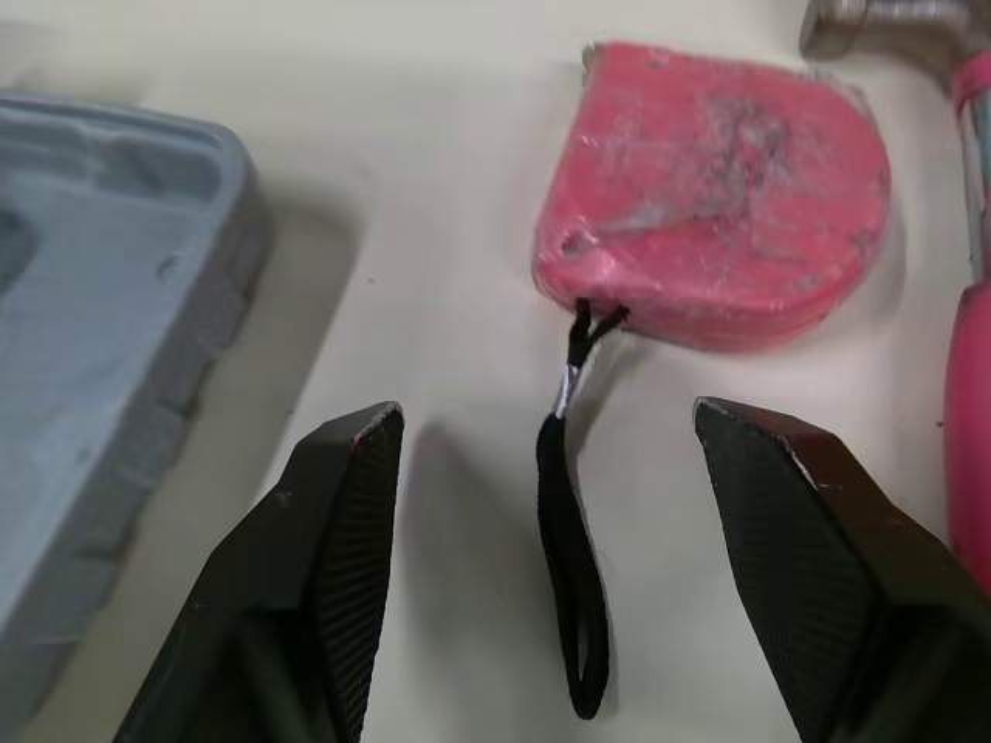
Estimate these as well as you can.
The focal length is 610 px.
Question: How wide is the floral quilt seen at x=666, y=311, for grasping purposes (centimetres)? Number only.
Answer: No floral quilt in this image

Question: Find the pink tape measure. Give the pixel, then the depth in centimetres.
Answer: x=716, y=186, 11.4cm

